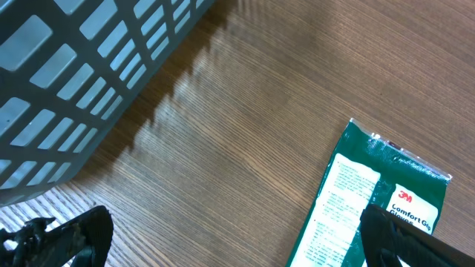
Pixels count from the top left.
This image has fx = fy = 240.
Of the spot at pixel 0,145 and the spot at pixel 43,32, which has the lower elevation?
spot at pixel 0,145
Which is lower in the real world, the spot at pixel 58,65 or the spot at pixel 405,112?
spot at pixel 405,112
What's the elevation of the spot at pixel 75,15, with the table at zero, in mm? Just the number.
150
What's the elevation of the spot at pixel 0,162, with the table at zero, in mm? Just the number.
113
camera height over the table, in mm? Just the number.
270
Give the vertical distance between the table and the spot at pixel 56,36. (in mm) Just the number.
149
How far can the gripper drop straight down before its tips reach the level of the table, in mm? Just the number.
170
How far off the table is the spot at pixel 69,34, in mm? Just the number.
143
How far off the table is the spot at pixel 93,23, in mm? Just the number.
136
